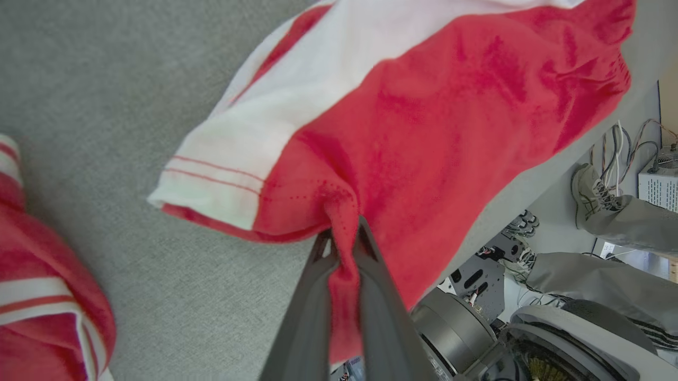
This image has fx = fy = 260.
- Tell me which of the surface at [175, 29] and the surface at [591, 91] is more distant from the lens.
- the surface at [591, 91]
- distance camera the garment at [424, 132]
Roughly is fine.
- about 17 centimeters
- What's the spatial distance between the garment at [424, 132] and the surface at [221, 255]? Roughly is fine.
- about 15 centimeters
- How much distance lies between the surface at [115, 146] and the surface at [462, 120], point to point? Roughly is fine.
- about 21 centimeters
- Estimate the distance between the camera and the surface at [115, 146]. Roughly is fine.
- about 14 centimeters
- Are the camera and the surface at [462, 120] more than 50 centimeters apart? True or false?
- false
